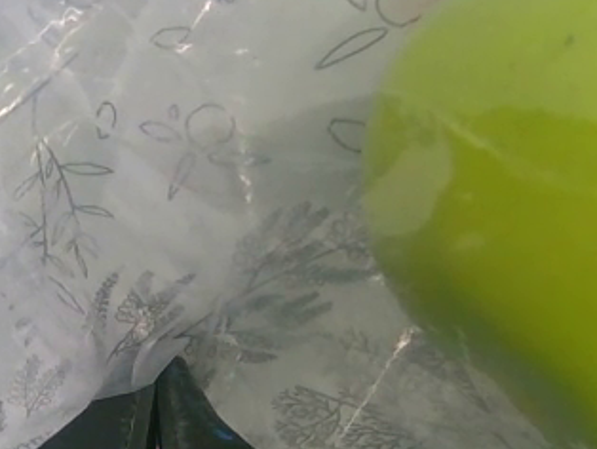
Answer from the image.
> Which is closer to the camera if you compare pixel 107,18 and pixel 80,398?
Pixel 107,18.
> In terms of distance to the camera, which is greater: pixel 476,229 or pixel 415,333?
Pixel 415,333.
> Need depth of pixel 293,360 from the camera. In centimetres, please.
About 14.7 cm.
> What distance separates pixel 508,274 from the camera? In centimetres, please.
About 9.1 cm.
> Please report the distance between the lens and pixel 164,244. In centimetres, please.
About 13.6 cm.
